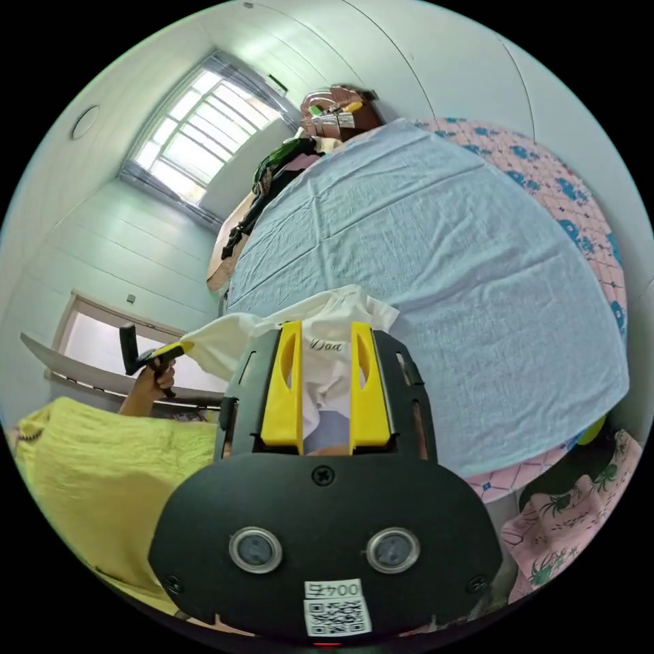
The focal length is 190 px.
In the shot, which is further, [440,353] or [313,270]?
[313,270]

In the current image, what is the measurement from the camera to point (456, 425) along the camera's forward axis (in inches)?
9.78

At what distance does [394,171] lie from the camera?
497mm

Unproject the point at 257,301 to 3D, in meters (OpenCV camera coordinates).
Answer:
(-0.266, -0.121, 0.720)

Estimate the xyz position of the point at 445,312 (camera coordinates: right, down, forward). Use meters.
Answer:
(0.226, -0.037, 0.316)

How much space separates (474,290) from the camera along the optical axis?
0.29 metres

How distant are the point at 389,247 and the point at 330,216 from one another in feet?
0.99

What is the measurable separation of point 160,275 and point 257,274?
268.4 cm

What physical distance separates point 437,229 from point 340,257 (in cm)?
27.1

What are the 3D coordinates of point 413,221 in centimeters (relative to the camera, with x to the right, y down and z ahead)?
(22.7, -28.3, 40.8)

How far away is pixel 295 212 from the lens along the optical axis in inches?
30.27

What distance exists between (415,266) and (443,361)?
0.21 metres

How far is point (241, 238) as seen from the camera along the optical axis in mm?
1995

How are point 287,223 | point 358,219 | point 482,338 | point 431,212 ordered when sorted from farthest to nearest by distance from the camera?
point 287,223, point 358,219, point 431,212, point 482,338

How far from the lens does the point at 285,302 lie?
61.3 centimetres

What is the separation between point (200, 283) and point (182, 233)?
1202mm

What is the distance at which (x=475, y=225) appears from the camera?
1.016 ft

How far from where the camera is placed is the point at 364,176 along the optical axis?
0.58m

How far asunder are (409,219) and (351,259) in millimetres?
192

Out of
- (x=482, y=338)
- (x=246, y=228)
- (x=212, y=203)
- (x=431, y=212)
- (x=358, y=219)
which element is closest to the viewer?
(x=482, y=338)

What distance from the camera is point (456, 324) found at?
29.8cm

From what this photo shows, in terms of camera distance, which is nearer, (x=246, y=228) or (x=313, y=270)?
(x=313, y=270)
